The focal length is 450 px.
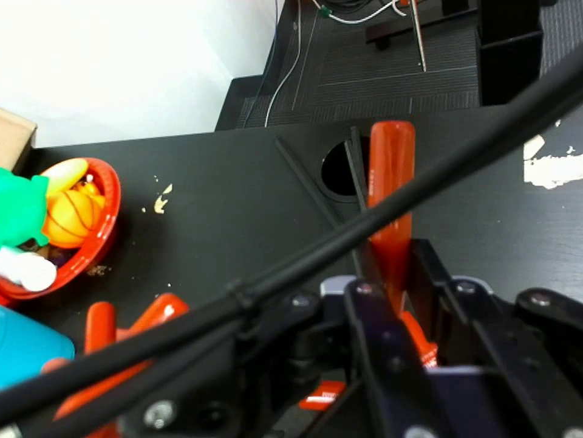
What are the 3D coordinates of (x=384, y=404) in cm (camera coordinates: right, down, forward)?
(1.6, 3.1, 7.5)

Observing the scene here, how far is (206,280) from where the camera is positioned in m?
0.462

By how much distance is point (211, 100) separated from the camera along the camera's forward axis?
1.542 m

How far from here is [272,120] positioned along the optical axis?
160.8 cm

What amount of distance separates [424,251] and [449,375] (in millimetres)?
64

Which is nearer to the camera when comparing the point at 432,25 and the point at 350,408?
the point at 350,408

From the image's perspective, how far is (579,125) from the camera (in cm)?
38.2

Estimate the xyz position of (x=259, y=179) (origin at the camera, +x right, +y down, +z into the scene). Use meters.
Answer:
(-0.036, -0.044, 0.498)

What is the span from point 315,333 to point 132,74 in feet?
4.030

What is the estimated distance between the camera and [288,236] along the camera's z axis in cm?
45.0

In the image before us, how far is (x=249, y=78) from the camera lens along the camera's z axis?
66.45 inches

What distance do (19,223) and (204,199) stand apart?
0.182 m

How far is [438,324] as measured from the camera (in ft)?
0.424

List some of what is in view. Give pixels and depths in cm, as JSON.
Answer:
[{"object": "handle", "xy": [393, 156], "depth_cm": 15.5}]

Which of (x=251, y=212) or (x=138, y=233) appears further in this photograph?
(x=138, y=233)

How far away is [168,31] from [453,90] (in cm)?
87.1

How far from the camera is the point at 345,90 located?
1.536 m

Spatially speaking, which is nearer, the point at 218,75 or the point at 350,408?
the point at 350,408
